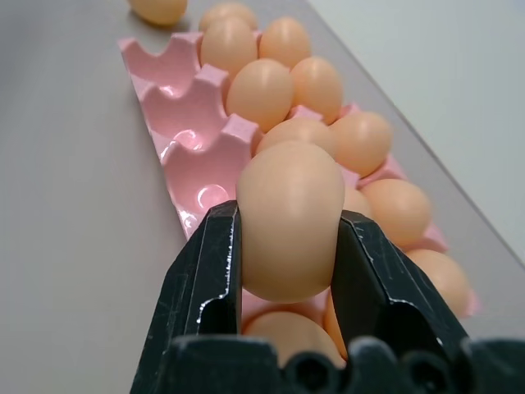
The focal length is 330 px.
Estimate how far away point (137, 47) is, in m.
0.206
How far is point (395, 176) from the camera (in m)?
0.201
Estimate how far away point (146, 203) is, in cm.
18.4
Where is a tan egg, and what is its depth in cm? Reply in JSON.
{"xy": [290, 186], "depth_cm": 8.4}
